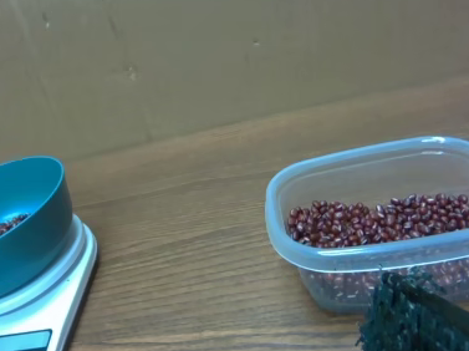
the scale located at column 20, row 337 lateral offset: Left by 13.0 cm.
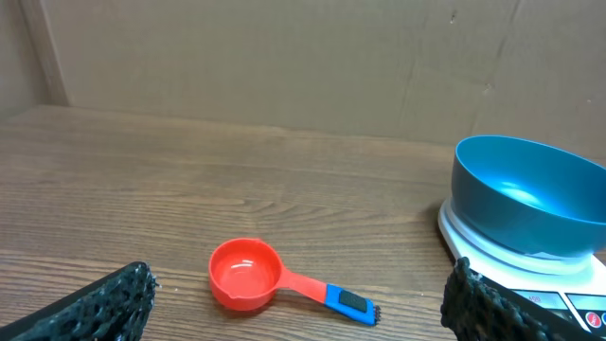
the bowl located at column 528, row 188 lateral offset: Right by 28.1 cm.
